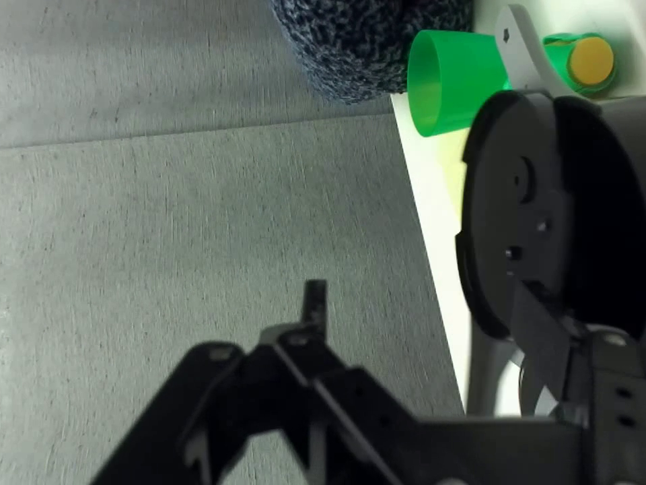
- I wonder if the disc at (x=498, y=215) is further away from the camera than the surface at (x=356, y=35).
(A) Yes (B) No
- (B) No
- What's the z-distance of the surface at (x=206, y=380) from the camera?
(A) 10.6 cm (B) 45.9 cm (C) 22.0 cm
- (A) 10.6 cm
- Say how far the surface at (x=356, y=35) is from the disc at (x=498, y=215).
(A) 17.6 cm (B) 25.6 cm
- (B) 25.6 cm
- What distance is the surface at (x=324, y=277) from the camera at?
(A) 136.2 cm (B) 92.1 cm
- (B) 92.1 cm
